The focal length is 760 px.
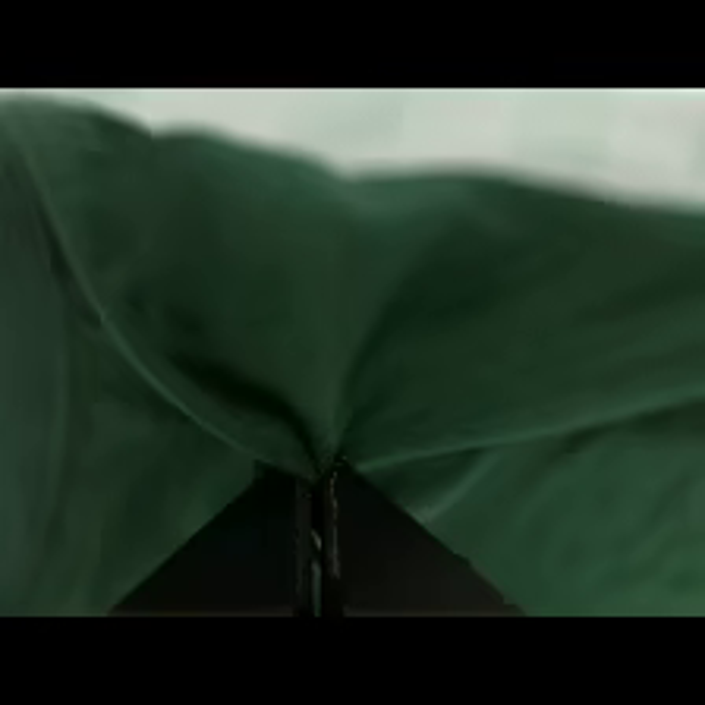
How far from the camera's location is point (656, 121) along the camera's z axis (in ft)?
0.851

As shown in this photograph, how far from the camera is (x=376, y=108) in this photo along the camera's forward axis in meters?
0.226

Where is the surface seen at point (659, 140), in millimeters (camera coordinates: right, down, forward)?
(114, -78, 262)

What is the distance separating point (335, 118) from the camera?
8.79 inches

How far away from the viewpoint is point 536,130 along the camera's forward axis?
246 mm

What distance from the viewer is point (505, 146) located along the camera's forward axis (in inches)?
9.60

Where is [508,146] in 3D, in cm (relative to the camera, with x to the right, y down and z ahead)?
(5.8, -7.1, 24.4)

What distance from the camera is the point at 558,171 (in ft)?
0.831

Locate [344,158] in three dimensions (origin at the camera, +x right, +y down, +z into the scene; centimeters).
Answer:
(0.5, -6.2, 22.7)

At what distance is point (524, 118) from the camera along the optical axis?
24.5cm

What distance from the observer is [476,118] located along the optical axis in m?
0.239

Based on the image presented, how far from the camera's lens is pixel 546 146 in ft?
0.816
